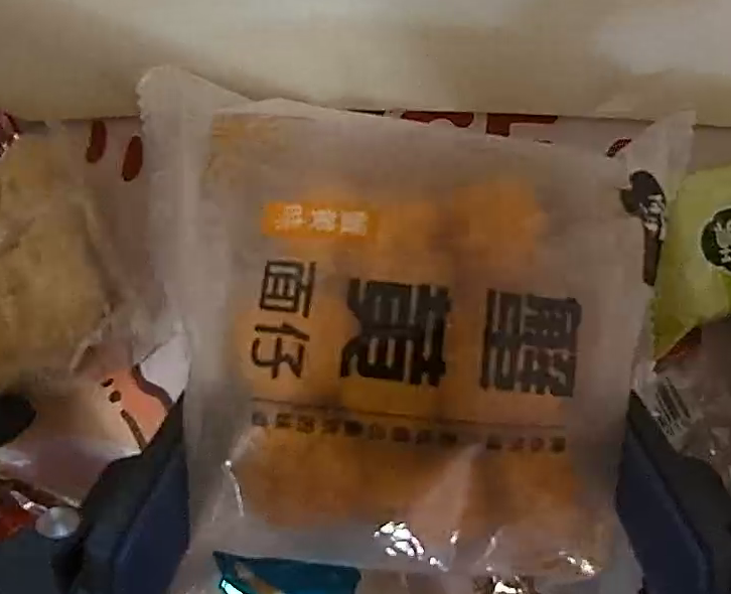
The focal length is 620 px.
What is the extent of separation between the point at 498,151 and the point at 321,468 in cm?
6.5

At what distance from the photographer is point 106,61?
121 millimetres

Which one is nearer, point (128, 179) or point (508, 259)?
point (508, 259)

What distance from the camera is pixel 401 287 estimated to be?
4.13 inches

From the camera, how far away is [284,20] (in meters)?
0.11

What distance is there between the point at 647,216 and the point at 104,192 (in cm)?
13.9

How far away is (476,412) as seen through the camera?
10.1 cm

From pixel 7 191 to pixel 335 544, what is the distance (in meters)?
0.11

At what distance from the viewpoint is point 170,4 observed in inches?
3.88

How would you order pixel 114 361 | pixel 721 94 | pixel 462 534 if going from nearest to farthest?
pixel 462 534
pixel 721 94
pixel 114 361

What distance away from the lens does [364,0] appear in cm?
9.8

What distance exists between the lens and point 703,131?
148 mm

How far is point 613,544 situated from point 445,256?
6.2 cm

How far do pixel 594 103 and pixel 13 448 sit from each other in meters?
0.18

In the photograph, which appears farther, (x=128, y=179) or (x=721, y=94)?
(x=128, y=179)

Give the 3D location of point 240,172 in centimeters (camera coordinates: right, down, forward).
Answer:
(-2.3, -2.3, 11.1)

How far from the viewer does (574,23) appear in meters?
0.10

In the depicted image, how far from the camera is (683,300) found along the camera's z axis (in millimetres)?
132

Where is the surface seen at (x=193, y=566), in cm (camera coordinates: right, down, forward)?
(-4.4, 6.8, 14.1)

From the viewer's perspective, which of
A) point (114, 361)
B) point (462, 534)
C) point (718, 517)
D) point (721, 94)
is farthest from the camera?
point (114, 361)

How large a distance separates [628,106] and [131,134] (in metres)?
0.14

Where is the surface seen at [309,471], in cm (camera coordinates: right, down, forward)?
(-1.0, 3.0, 10.1)
